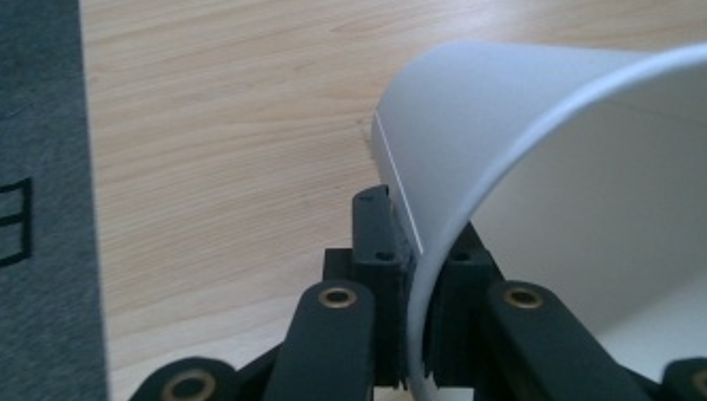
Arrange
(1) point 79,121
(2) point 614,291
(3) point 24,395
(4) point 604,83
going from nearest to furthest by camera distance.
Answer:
(4) point 604,83, (2) point 614,291, (3) point 24,395, (1) point 79,121

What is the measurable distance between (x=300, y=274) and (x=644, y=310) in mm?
138

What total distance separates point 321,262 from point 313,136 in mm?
77

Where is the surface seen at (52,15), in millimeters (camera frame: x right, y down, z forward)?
(-842, -516, 1274)

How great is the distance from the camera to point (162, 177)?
0.248 meters

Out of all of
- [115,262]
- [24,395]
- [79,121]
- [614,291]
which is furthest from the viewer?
[79,121]

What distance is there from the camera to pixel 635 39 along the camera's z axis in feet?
0.997

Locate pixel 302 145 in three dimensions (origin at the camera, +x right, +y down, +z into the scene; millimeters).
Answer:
(-29, -31, 258)

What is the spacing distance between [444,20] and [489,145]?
0.876 ft

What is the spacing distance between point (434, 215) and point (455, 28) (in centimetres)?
26.3

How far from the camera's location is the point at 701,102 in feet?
0.346

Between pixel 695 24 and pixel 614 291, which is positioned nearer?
pixel 614 291

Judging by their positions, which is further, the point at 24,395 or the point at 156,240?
the point at 24,395

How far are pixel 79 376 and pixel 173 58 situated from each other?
748 mm

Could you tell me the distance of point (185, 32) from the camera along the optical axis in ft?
1.007

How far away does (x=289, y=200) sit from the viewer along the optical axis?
0.240 meters

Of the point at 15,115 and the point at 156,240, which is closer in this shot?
the point at 156,240

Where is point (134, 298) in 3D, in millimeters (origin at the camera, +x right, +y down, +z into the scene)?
(-101, 45, 212)

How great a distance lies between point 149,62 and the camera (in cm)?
29.3

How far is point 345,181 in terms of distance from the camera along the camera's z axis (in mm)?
246

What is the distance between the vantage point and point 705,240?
127mm

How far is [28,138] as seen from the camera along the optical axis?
41.91 inches

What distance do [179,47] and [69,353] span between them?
2.505 feet
